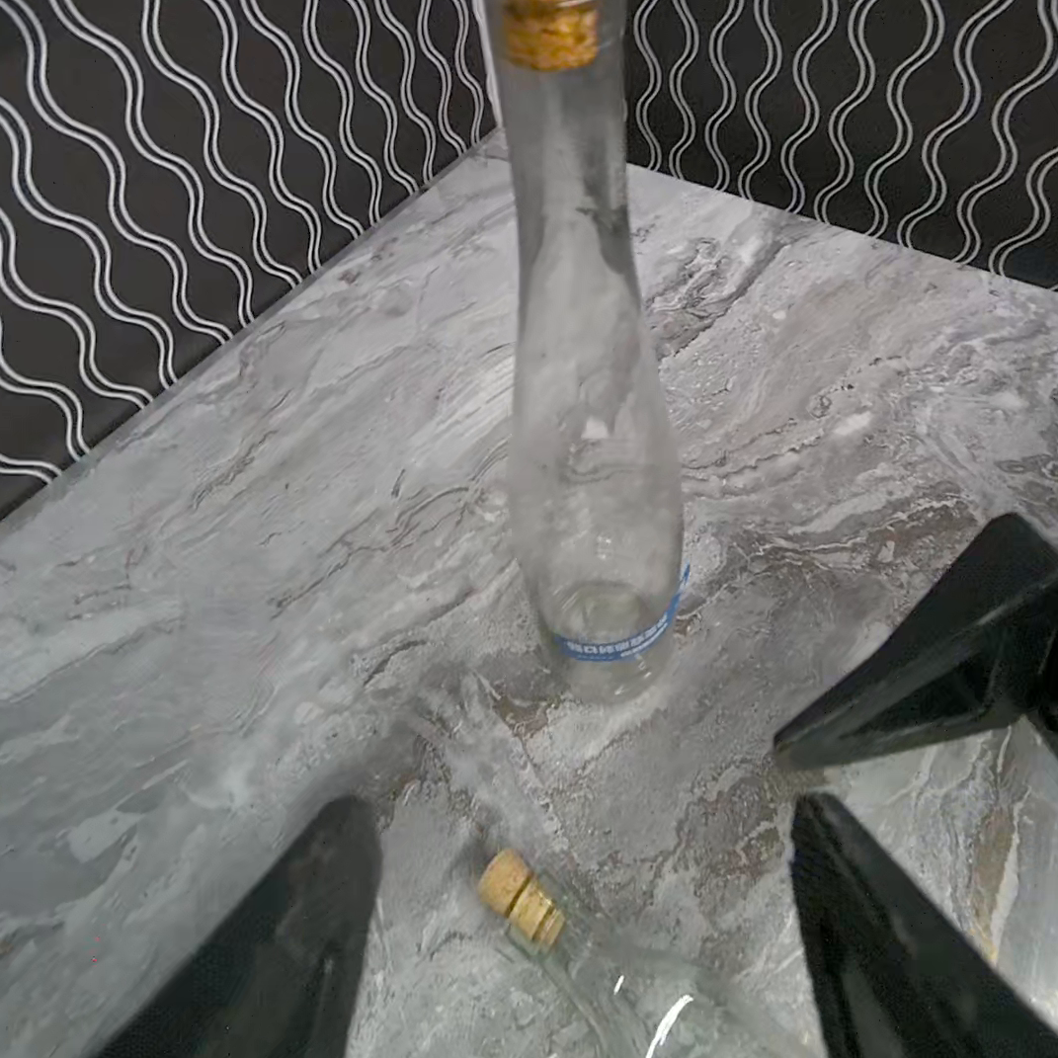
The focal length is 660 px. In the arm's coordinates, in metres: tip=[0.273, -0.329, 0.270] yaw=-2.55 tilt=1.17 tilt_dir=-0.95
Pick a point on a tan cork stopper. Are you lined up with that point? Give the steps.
Tan cork stopper: pixel (514, 894)
Where the gripper would land if lowered vertically: (630, 983)
Gap right in the picture ≈ -0.050 m
Gap up in the picture ≈ 0.028 m
Picture right, in the arm's axes = (cos(yaw), sin(yaw)) = (cos(-2.55), sin(-2.55)) = (-0.830, -0.558)
Picture up, in the arm's axes = (-sin(yaw), cos(yaw)) = (0.558, -0.830)
Move = gap right * picture right + gap up * picture up = -0.050 * (-0.830, -0.558) + 0.028 * (0.558, -0.830) = (0.057, 0.005) m
New position = tip + move = (0.273, -0.329) + (0.057, 0.005) = (0.330, -0.324) m
Distance to move = sqrt(0.057^2 + 0.005^2) = 0.057 m
Lined up (within 0.02 m)? 0.057 >= 0.02, so no
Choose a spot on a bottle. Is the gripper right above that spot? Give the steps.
Bottle: pixel (665, 1014)
Where the gripper would land if lowered vertically: (630, 983)
Gap right in the picture ≈ 0.015 m
Gap up in the picture ≈ -0.010 m
Picture right, in the arm's axes = (cos(yaw), sin(yaw)) = (cos(-2.55), sin(-2.55)) = (-0.830, -0.558)
Picture up, in the arm's axes = (-sin(yaw), cos(yaw)) = (0.558, -0.830)
Move = gap right * picture right + gap up * picture up = 0.015 * (-0.830, -0.558) + (-0.010) * (0.558, -0.830) = (-0.018, 0.000) m
New position = tip + move = (0.273, -0.329) + (-0.018, 0.000) = (0.255, -0.329) m
Distance to move = sqrt((-0.018)^2 + 0.000^2) = 0.018 m
Lined up (within 0.02 m)? 0.018 < 0.02, so yes
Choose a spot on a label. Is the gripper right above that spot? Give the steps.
Label: pixel (593, 651)
Where the gripper would land if lowered vertically: (630, 983)
Gap right in the picture ≈ -0.010 m
Gap up in the picture ≈ 0.109 m
Picture right, in the arm's axes = (cos(yaw), sin(yaw)) = (cos(-2.55), sin(-2.55)) = (-0.830, -0.558)
Picture up, in the arm's axes = (-sin(yaw), cos(yaw)) = (0.558, -0.830)
Move = gap right * picture right + gap up * picture up = -0.010 * (-0.830, -0.558) + 0.109 * (0.558, -0.830) = (0.069, -0.085) m
New position = tip + move = (0.273, -0.329) + (0.069, -0.085) = (0.342, -0.414) m
Distance to move = sqrt(0.069^2 + (-0.085)^2) = 0.109 m
Lined up (within 0.02 m)? 0.109 >= 0.02, so no
